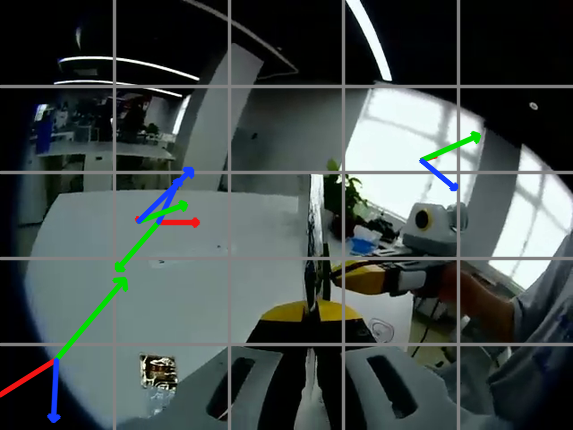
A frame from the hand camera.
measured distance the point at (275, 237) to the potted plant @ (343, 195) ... 440 millimetres.
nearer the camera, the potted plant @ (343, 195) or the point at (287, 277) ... The point at (287, 277).
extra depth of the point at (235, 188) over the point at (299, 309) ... 3111 millimetres.
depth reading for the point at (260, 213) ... 981 millimetres.
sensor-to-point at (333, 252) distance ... 819 millimetres.
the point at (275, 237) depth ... 759 millimetres.
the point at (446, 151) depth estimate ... 1779 millimetres.
